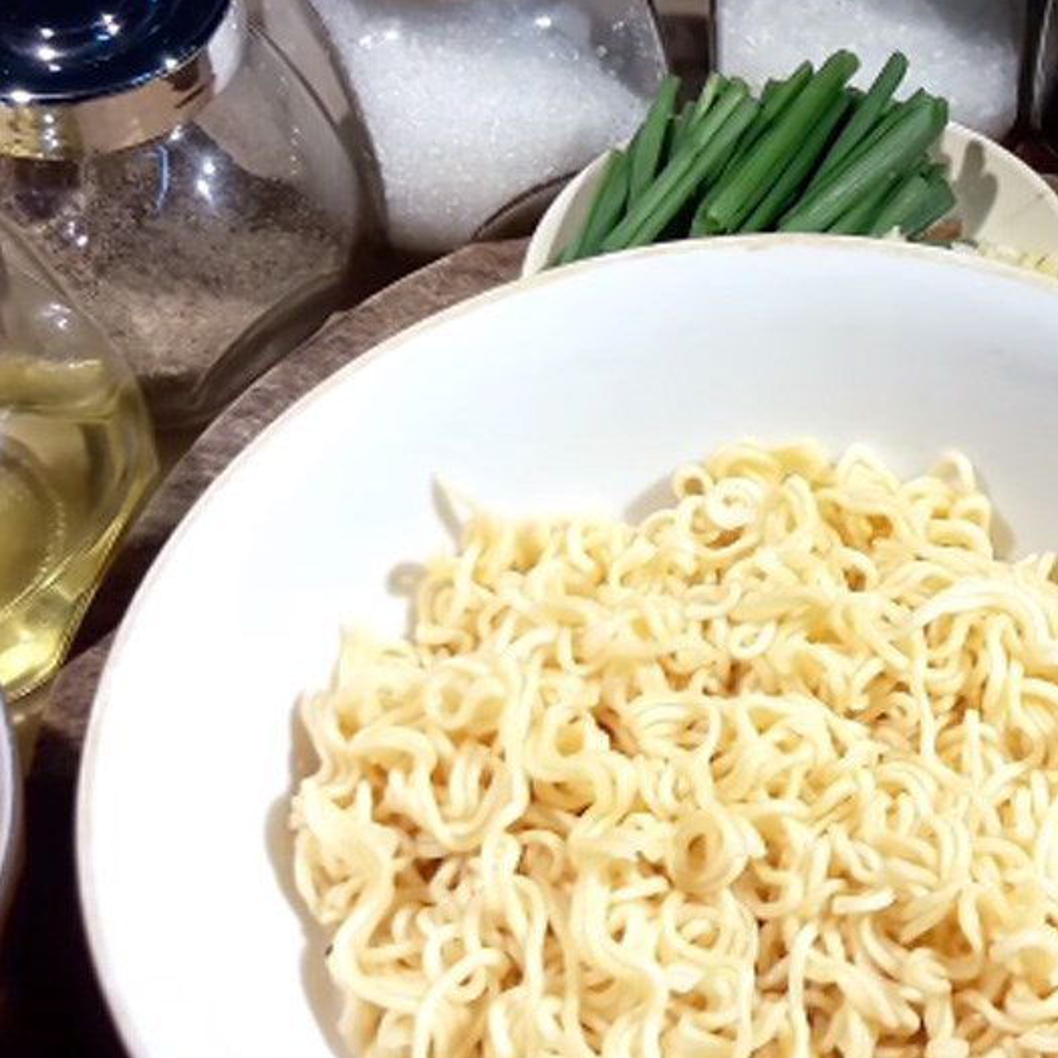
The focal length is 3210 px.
depth at the jar glass body located at column 472, row 81 (m)	0.653
straight-line distance the small white dish located at column 976, row 186 to the jar glass body located at column 472, row 81 (m)	0.104
farther of the small white dish located at column 976, row 186 and the cooked instant noodle located at column 768, row 873	small white dish
